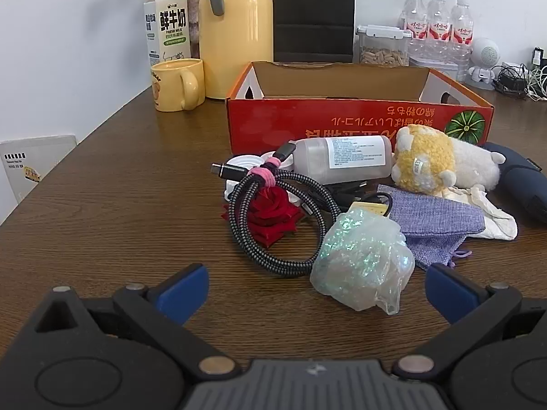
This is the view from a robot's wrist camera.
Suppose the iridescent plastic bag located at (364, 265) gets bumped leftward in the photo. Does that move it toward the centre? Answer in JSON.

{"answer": "yes"}

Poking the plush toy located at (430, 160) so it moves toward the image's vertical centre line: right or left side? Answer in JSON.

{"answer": "right"}

